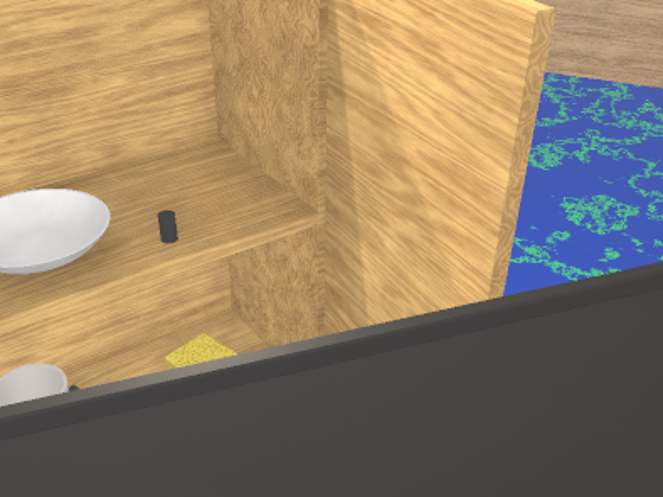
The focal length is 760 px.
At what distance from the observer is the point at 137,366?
35.60 inches

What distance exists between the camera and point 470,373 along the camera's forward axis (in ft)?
1.077

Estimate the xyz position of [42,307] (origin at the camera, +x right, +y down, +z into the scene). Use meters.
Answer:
(-0.232, 0.048, 0.605)

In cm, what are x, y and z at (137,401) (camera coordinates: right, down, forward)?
(-7.1, 5.6, 27.2)

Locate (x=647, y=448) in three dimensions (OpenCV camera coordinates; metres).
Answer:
(0.171, 0.109, 0.412)

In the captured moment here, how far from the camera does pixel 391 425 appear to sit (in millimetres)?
328

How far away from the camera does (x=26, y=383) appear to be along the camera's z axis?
2.508 feet

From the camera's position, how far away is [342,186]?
0.694 meters

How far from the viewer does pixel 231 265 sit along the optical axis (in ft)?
3.141

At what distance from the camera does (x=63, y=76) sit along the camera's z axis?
0.739 metres

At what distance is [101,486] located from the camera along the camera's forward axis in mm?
287

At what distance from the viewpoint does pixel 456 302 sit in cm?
57.4
